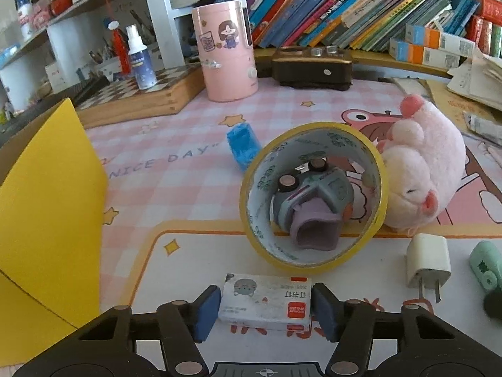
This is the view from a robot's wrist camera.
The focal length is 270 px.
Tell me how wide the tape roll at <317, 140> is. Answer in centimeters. approximately 8.8 centimeters
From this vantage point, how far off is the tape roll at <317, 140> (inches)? approximately 6.3 inches
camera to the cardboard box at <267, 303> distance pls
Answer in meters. approximately 0.151 meters
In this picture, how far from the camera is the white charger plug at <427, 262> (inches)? approximately 5.6 inches
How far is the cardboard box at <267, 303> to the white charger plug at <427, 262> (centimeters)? approximately 10.3 centimeters
